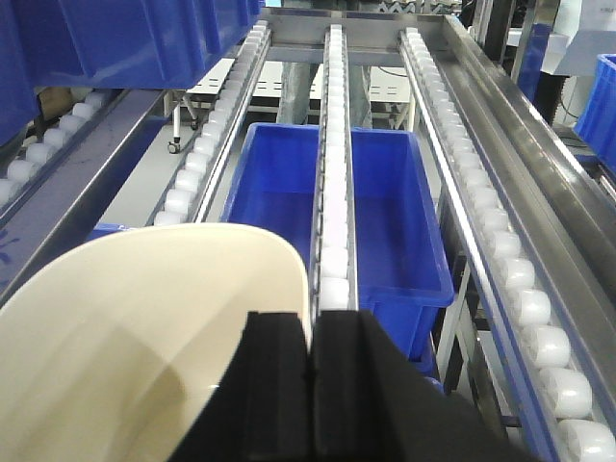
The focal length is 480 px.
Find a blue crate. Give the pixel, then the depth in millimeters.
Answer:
(385, 212), 1083 millimeters

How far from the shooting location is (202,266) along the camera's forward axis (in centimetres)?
25.3

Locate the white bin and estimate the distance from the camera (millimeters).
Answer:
(145, 336), 263 millimeters

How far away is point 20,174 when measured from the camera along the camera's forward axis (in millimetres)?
426

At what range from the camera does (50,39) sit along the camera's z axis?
47.9 centimetres

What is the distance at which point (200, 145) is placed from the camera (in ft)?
1.752

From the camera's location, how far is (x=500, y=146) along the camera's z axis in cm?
56.9

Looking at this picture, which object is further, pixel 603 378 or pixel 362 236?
pixel 362 236

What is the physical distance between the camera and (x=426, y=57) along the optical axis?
82.3 centimetres

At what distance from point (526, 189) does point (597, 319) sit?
173 mm

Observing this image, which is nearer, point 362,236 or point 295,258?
point 295,258

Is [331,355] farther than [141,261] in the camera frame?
No

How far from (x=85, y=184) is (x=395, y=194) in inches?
31.47

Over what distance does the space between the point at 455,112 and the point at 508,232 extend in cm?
26.3

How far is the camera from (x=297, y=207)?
43.88 inches

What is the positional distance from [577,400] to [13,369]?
0.302 metres

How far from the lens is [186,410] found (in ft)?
0.928

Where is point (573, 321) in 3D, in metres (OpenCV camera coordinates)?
(0.193, 0.077, 0.351)

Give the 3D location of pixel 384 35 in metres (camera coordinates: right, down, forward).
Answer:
(0.159, -0.372, 0.987)
